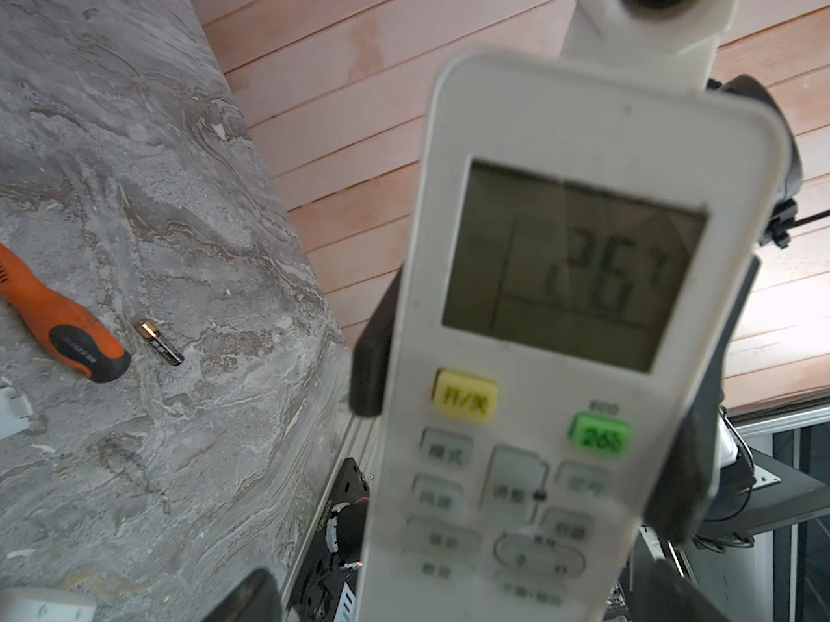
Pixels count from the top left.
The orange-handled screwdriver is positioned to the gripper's left.
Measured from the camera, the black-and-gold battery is 34.5 centimetres away.
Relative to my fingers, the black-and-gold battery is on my left.
